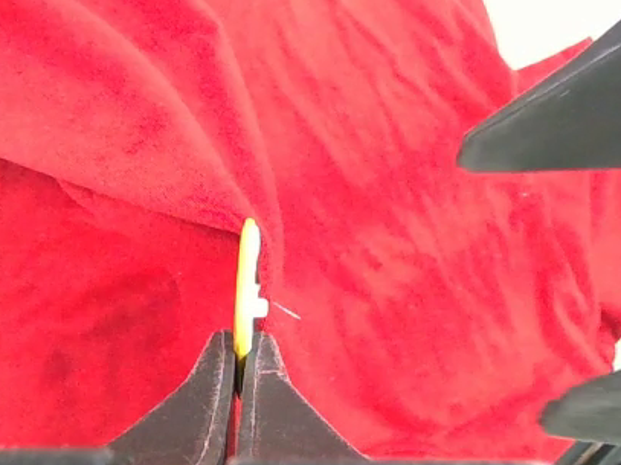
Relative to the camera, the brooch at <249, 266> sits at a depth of 5.3 in.
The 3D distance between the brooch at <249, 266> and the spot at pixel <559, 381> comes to 12.7 in.
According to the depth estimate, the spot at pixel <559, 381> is 15.4 in from the camera.
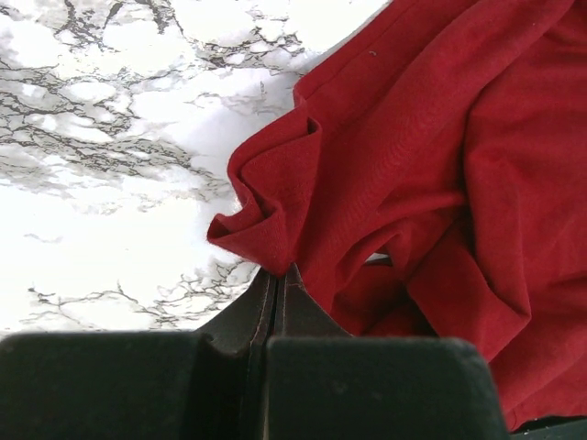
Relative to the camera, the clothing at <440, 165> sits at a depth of 8.5 in.
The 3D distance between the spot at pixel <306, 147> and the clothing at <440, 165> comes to 3.9 in.
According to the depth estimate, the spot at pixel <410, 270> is 9.1 in from the camera.
